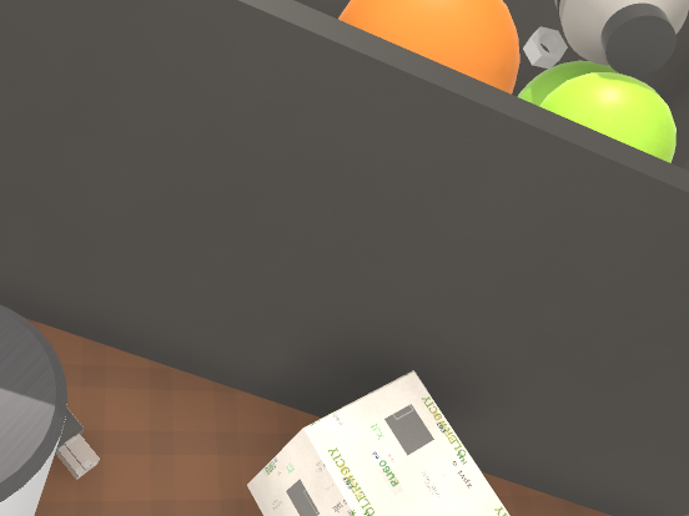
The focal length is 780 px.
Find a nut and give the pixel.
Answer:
(551, 43)

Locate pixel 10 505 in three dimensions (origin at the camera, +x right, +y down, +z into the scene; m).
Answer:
(-0.104, 0.077, 0.241)

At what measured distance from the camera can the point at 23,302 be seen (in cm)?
36.1

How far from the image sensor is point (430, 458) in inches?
13.04

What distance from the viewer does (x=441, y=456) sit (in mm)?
334

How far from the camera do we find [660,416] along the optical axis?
0.36m

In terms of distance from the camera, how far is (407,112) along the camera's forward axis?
0.24m

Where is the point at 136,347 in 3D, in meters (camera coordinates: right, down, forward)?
(-0.101, 0.044, 0.379)

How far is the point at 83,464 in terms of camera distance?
336 mm

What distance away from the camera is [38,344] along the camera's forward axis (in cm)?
25.4

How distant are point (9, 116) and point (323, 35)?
0.389 feet

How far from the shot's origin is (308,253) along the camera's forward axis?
0.30 meters
